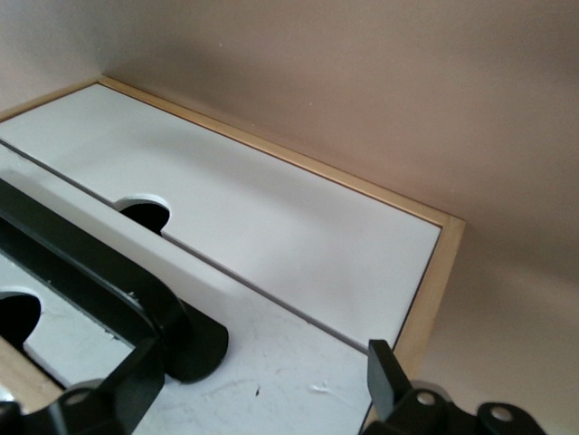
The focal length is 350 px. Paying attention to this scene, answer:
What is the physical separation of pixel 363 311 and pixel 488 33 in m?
0.140

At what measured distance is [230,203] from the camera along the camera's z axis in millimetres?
218

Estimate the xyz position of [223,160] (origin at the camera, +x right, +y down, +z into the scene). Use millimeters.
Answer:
(-47, -40, 245)

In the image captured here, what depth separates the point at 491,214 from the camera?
20.6 cm

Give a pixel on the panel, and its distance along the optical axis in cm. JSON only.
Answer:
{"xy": [289, 362], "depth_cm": 15.3}

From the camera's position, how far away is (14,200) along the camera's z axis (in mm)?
178

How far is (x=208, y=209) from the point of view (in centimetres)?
21.3

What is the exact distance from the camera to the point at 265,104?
0.796 ft

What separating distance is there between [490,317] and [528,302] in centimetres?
3.3

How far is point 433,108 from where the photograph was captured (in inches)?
7.32

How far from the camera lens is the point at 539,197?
7.32 inches

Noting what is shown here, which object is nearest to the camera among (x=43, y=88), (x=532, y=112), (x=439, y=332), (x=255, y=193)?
(x=532, y=112)

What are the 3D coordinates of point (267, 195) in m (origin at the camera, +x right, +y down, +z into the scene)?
(-0.016, -0.015, 0.224)

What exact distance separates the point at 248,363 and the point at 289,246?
69 mm

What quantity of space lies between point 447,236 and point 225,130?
0.564 ft

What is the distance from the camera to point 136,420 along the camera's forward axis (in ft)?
0.407

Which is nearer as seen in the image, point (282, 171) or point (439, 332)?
point (282, 171)

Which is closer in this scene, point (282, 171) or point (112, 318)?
point (112, 318)
